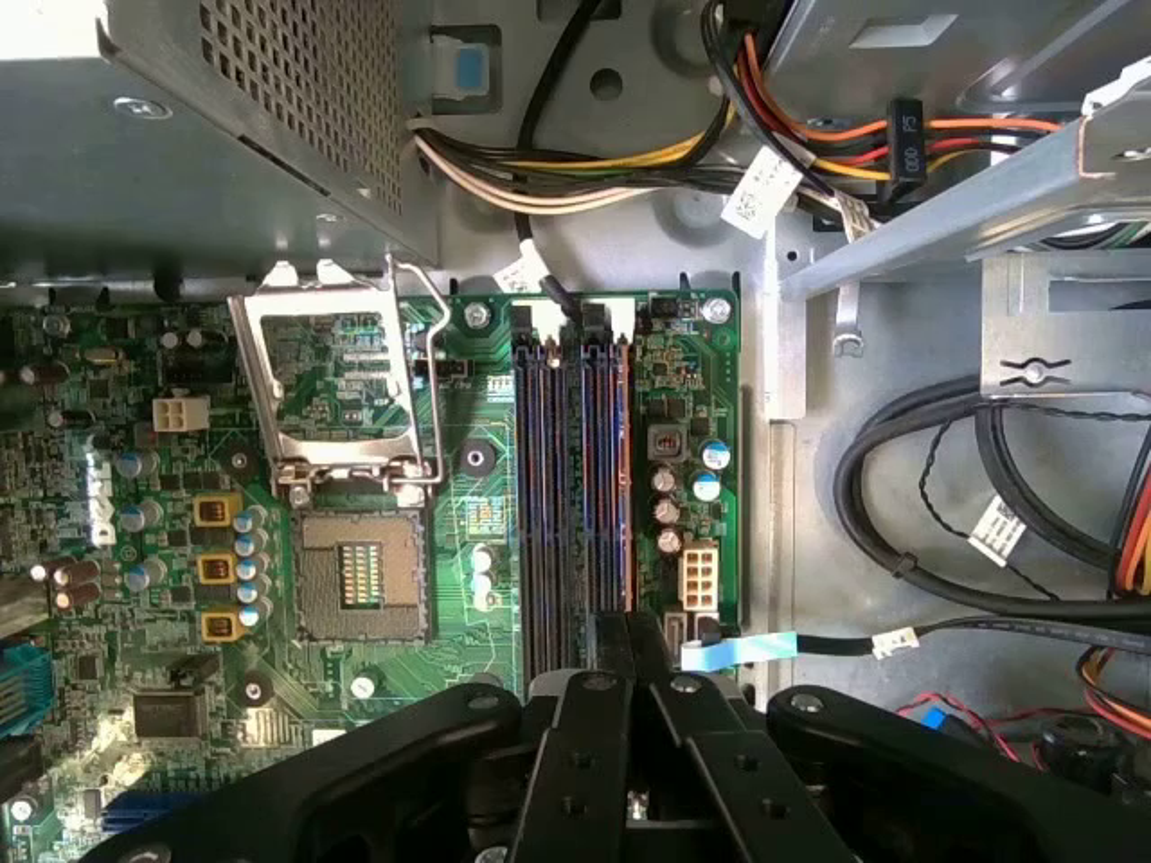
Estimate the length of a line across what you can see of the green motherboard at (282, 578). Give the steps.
Physical size: about 22.2 cm
Opposite edges: (36, 584), (737, 568)
Size in the image = sqrt((737 - 36)^2 + (584 - 568)^2) = 701 px
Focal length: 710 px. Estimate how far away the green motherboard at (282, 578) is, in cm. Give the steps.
Depth = focal length * physical size / size in the image = 710 * 22.2 / 701 = 22.5 cm
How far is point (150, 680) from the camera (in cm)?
23.0
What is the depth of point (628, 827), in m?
0.082
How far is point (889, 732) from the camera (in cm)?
10.0
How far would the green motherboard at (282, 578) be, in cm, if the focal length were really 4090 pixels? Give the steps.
Depth = focal length * physical size / size in the image = 4090 * 22.2 / 701 = 129.5 cm
